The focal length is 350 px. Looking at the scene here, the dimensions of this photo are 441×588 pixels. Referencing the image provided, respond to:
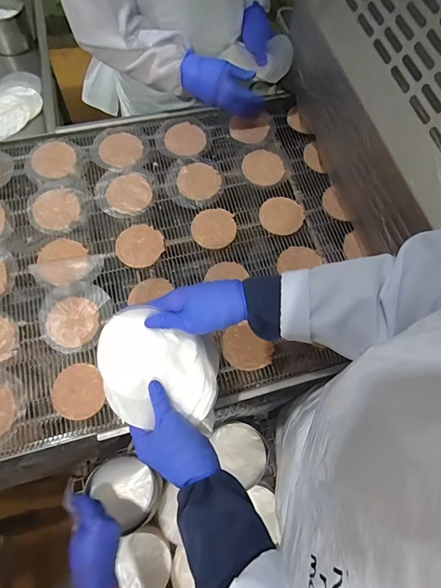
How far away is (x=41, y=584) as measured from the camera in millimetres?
1232

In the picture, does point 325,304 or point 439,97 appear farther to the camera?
point 439,97

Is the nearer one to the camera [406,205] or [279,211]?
[406,205]

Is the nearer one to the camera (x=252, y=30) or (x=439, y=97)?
(x=439, y=97)

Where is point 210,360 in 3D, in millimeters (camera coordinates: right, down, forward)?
(-13, 91, 468)

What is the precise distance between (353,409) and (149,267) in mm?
485

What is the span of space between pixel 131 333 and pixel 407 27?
56.3 centimetres

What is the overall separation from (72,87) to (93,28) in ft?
5.580

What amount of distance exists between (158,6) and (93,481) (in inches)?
36.55

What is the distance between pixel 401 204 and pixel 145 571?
84.2 centimetres

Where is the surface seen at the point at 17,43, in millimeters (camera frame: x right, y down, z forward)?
(-656, -812, 1184)

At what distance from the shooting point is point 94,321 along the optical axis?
601mm

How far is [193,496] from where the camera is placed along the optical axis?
365mm

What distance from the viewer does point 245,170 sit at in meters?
0.728

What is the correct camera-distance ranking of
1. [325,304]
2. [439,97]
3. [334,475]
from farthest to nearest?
[439,97] > [325,304] > [334,475]

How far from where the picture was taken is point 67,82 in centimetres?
204.8

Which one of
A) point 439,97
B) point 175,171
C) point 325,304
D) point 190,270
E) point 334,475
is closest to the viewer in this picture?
point 334,475

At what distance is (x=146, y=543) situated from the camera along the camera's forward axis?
716 millimetres

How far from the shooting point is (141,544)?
0.712 m

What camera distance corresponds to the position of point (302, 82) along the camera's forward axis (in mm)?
684

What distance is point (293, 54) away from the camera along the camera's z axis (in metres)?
0.702

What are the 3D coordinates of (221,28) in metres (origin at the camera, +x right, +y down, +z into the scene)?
(0.004, -0.559, 0.757)

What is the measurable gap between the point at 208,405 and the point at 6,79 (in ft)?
4.087
